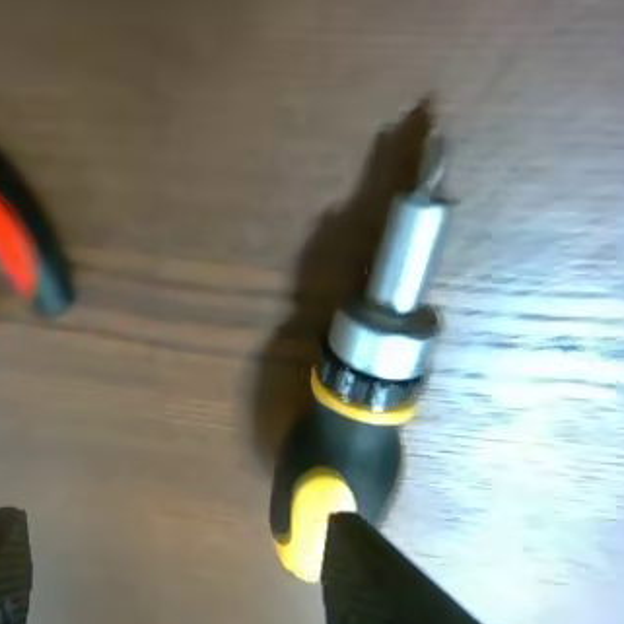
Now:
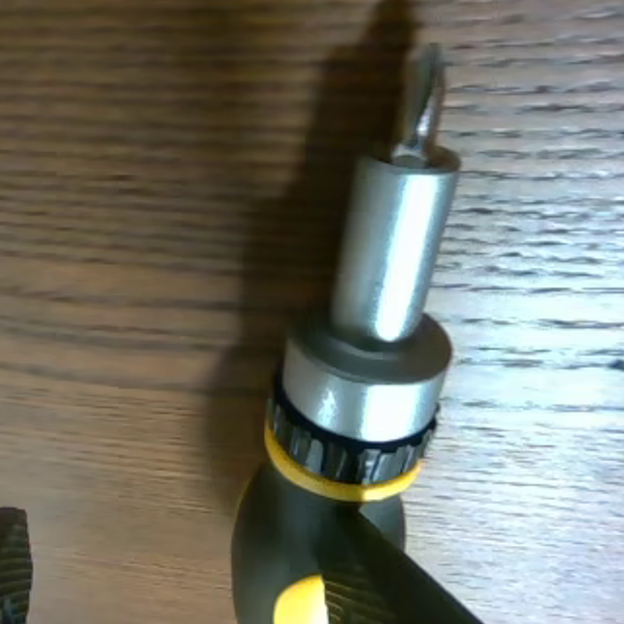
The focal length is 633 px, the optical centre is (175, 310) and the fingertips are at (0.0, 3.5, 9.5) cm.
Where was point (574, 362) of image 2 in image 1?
[540, 345]
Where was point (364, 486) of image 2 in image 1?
[377, 412]
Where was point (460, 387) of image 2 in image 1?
[461, 361]
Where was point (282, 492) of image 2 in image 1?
[325, 417]
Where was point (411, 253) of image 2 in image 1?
[421, 257]
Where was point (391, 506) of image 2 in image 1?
[393, 434]
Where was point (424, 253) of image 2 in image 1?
[430, 258]
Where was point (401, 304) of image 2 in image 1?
[412, 290]
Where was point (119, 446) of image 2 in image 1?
[192, 401]
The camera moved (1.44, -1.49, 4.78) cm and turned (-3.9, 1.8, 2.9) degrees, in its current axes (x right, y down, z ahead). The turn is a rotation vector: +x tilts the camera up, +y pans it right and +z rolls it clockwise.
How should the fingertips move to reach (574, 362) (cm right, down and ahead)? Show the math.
In image 1: (540, 345)
Lens distortion: small
Without the rotation = (540, 345) rotated by (3.9, -1.8, -2.9) degrees = (514, 284)
Disparity in y = 284 − 362 = -78 px
Pixels from centre = 284 − 310 = -26 px
Depth = (focal length × move down − pixels from centre × move ahead) / disparity = (633 × (-1.49) − (-26) × 4.78) / (-78) = (-943.17 − (-124.28)) / (-78) = -818.89 / (-78) = 10.5 cm
Right of the camera = (x − centre x) × depth / focal length = (574 − 175) × 10.5 / 633 = 6.6 cm
Down from the camera = (y − centre y) × depth / focal length = (362 − 310) × 10.5 / 633 = 0.9 cm
Offset = (right, down, depth) − fingertips = (6.6, 0.9, 10.5) − (0.0, 3.5, 9.5) = (6.6, -2.6, 1.0) cm
Would the fingertips close on that exact spot? no
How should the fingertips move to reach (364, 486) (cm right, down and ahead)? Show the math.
In image 1: (377, 412)
Lens distortion: small
Without the rotation = (377, 412) rotated by (3.9, -1.8, -2.9) degrees = (358, 358)
Disparity in y = 358 − 486 = -128 px
Pixels from centre = 358 − 310 = 48 px
Depth = (focal length × move down − pixels from centre × move ahead) / disparity = (633 × (-1.49) − 48 × 4.78) / (-128) = (-943.17 − 229.44) / (-128) = -1172.61 / (-128) = 9.2 cm
Right of the camera = (x − centre x) × depth / focal length = (364 − 175) × 9.2 / 633 = 2.7 cm
Down from the camera = (y − centre y) × depth / focal length = (486 − 310) × 9.2 / 633 = 2.6 cm
Offset = (right, down, depth) − fingertips = (2.7, 2.6, 9.2) − (0.0, 3.5, 9.5) = (2.7, -0.9, -0.3) cm
Would the fingertips close on that exact spot? maybe
